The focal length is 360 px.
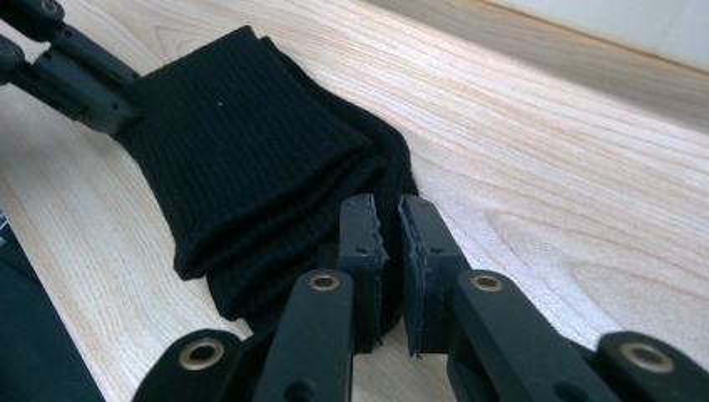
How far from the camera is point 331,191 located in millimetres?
115

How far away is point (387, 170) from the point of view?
0.114 meters

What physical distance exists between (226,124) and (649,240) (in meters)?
0.148

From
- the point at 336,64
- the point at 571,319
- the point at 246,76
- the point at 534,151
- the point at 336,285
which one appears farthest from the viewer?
the point at 336,64

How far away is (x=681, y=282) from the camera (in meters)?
0.102

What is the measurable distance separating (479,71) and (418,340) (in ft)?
0.396

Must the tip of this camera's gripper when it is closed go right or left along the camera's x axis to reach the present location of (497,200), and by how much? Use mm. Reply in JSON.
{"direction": "right", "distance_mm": 41}

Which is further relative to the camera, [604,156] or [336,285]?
[604,156]

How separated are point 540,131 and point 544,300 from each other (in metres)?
0.062

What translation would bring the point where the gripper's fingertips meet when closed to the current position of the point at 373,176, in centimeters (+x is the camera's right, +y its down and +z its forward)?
(-0.2, -1.6, 0.2)

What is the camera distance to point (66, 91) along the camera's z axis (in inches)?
5.67

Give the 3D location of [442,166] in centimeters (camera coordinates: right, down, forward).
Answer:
(3.3, -1.3, 13.6)

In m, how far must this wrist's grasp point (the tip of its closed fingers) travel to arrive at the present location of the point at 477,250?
0.034

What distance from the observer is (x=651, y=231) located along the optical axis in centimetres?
11.0

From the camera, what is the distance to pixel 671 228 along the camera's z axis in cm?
10.9

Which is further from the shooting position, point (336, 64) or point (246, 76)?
point (336, 64)

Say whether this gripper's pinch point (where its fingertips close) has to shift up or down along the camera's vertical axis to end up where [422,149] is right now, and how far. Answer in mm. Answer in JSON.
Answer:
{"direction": "up", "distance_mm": 28}

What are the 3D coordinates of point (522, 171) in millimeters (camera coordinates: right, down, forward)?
(60, -11, 128)

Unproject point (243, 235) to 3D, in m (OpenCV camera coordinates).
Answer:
(-0.034, 0.010, 0.111)

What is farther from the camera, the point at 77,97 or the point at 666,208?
the point at 77,97

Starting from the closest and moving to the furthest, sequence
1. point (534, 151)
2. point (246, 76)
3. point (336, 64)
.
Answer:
point (534, 151)
point (246, 76)
point (336, 64)

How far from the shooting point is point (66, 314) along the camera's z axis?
0.475 ft

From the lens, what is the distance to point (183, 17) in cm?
22.4

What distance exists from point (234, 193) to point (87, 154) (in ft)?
0.403

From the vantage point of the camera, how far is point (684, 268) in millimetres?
104

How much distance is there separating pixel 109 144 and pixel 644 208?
231mm

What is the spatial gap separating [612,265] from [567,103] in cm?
6.3
